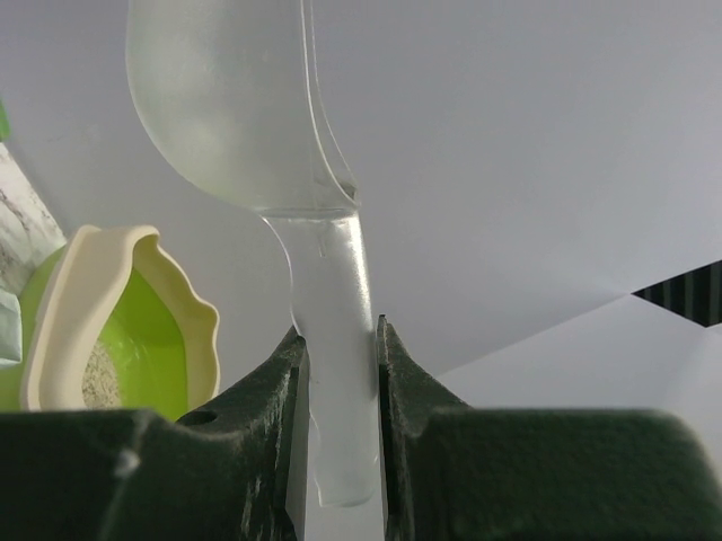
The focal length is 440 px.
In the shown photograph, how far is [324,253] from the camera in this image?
13.6 centimetres

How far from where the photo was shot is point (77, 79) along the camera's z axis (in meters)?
0.624

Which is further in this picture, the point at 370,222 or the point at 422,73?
the point at 370,222

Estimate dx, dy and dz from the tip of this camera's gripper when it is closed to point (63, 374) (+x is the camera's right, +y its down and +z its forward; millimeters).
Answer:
(-276, 76, 262)

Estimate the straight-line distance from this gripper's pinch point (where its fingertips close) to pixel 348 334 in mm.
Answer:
18

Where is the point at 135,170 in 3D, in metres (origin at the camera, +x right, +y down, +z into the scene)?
(-0.354, -0.159, 0.683)

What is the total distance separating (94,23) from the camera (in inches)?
23.75

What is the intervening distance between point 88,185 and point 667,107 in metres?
0.994

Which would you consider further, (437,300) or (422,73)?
(437,300)

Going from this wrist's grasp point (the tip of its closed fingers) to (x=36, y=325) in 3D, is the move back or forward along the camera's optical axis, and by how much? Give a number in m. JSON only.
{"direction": "forward", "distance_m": 0.288}

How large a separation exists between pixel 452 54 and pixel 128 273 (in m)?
0.563

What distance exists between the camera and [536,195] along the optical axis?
81.3 cm

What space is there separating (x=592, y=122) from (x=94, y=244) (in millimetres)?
811

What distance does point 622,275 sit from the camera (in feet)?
3.046

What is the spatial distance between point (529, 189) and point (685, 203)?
355 millimetres

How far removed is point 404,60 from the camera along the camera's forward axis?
0.677 metres

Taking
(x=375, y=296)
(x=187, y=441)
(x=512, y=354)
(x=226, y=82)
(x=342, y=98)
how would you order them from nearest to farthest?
(x=187, y=441)
(x=226, y=82)
(x=342, y=98)
(x=375, y=296)
(x=512, y=354)

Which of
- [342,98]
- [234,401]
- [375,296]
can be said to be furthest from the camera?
[375,296]

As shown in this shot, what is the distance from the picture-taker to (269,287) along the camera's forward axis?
79.3cm

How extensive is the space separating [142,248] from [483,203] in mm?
566

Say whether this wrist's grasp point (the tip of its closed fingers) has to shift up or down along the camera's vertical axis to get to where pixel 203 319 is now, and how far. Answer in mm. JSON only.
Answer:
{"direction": "down", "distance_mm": 58}

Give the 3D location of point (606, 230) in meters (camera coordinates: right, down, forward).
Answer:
(0.482, -0.084, 0.874)

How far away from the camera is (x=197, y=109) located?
0.425ft

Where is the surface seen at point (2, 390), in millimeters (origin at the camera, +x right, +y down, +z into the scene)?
(-337, 110, 409)

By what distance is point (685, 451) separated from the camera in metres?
0.035

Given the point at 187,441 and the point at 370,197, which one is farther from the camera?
the point at 370,197
